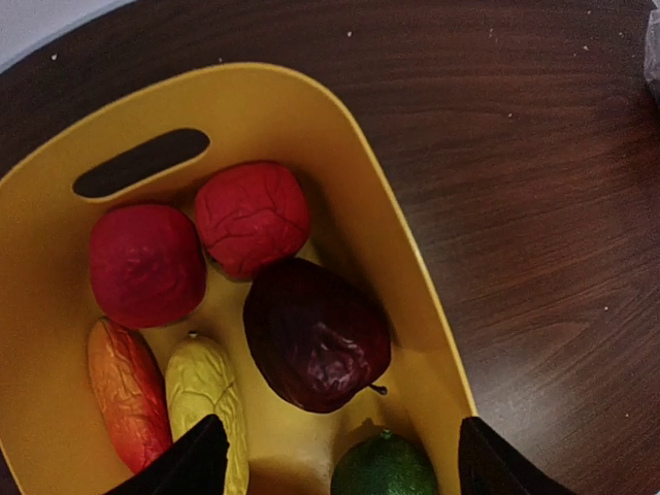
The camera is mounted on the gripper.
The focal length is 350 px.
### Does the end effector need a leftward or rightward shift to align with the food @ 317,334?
left

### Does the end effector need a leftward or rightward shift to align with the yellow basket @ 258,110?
left

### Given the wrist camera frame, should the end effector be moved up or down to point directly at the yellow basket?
up

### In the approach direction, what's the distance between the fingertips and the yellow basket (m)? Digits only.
0.103

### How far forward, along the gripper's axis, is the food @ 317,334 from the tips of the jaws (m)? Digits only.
0.075

